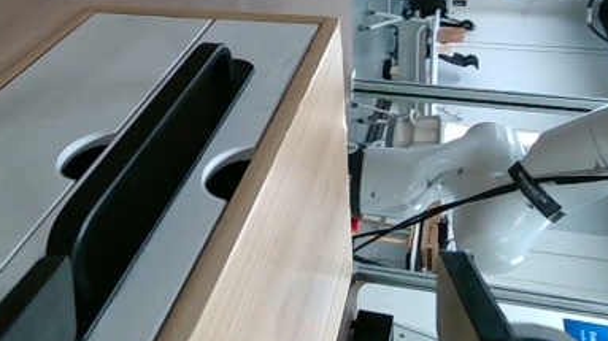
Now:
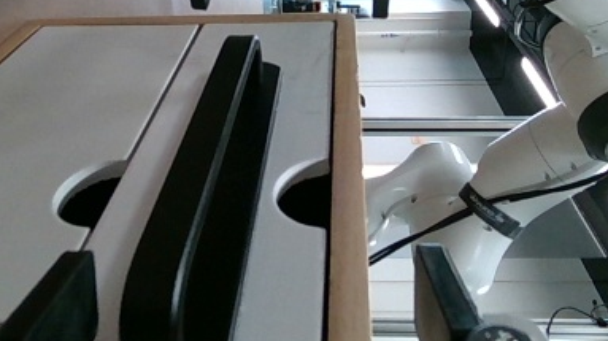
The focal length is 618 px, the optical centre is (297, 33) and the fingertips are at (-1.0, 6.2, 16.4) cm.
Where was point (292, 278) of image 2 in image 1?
[188, 233]
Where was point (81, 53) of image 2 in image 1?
[118, 37]
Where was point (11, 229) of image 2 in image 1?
[26, 177]
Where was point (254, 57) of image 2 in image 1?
[217, 61]
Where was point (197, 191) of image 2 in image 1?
[121, 166]
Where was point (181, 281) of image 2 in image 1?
[87, 225]
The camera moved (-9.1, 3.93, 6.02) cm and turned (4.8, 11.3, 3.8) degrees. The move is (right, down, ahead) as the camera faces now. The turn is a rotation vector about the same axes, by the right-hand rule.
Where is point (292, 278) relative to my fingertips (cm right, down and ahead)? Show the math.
Match in image 1: (188, 233)
Lens distortion: small
With the camera's turn undone = (188, 233) rotated by (-4.8, -11.3, -3.8) degrees = (67, 317)
Shift in x = 67 − 292 = -225 px
Pixels from centre = 67 − 297 = -230 px
Depth = (focal length × move right − pixels from centre × move ahead) / shift = (618 × (-9.1) − (-230) × 6.02) / (-225) = (-5623.8 − (-1384.6)) / (-225) = -4239.2 / (-225) = 18.8 cm
Right of the camera = (x − centre x) × depth / focal length = (292 − 297) × 18.8 / 618 = -0.2 cm
Down from the camera = (y − centre y) × depth / focal length = (278 − 33) × 18.8 / 618 = 7.5 cm
Offset = (right, down, depth) − fingertips = (-0.2, 7.5, 18.8) − (-1.0, 6.2, 16.4) = (0.8, 1.3, 2.4) cm
Would the fingertips close on that exact spot? no
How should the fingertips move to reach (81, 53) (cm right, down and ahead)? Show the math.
Match in image 1: (118, 37)
Lens distortion: small
With the camera's turn undone = (118, 37) rotated by (-4.8, -11.3, -3.8) degrees = (-23, 109)
Shift in x = -23 − 81 = -104 px
Pixels from centre = -23 − 297 = -320 px
Depth = (focal length × move right − pixels from centre × move ahead) / shift = (618 × (-9.1) − (-320) × 6.02) / (-104) = (-5623.8 − (-1926.4)) / (-104) = -3697.4 / (-104) = 35.6 cm
Right of the camera = (x − centre x) × depth / focal length = (81 − 297) × 35.6 / 618 = -12.4 cm
Down from the camera = (y − centre y) × depth / focal length = (53 − 33) × 35.6 / 618 = 1.2 cm
Offset = (right, down, depth) − fingertips = (-12.4, 1.2, 35.6) − (-1.0, 6.2, 16.4) = (-11.4, -5.0, 19.2) cm
Would the fingertips close on that exact spot? no
